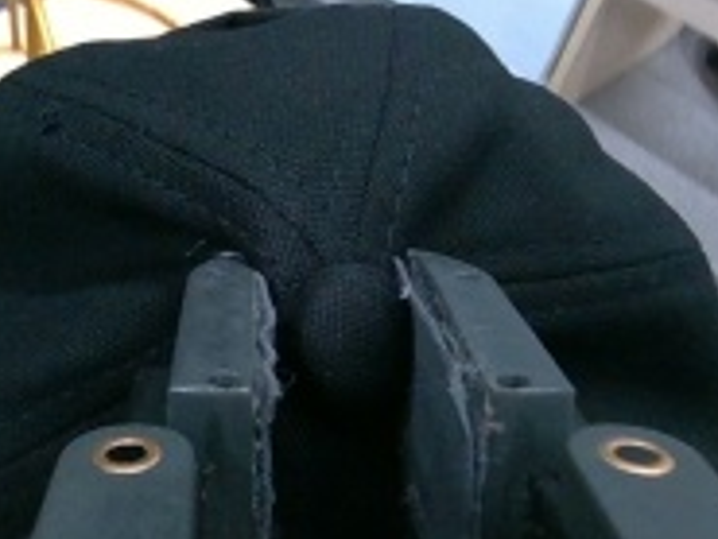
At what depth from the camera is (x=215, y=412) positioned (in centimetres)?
7.7

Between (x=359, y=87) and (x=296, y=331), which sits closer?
(x=296, y=331)

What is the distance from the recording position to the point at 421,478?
0.313ft

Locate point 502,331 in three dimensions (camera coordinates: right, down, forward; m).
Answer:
(0.014, 0.006, 0.089)

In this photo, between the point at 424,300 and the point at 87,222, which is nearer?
the point at 424,300

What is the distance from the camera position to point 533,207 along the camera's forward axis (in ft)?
0.441

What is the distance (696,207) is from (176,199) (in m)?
1.691

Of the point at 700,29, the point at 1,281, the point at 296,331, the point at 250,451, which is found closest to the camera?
the point at 250,451

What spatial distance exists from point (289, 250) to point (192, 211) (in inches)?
0.61

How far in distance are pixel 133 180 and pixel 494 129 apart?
59 millimetres

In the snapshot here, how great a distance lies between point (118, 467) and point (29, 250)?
0.227 ft

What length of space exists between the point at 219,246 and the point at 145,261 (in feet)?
0.042

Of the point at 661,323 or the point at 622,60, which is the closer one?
the point at 661,323

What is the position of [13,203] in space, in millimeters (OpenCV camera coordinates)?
(-53, -10, 125)

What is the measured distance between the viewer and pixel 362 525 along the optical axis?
4.30 inches

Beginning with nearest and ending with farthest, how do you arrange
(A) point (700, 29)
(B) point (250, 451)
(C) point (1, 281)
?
(B) point (250, 451) → (C) point (1, 281) → (A) point (700, 29)

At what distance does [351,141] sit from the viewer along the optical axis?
5.01 inches

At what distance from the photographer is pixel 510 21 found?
1644 millimetres

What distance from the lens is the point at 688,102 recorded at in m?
1.909

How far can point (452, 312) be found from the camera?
9.2 cm

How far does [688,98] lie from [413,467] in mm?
1998

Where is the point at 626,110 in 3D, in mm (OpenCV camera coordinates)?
(556, -335, 1843)

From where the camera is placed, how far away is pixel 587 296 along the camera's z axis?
0.127 meters
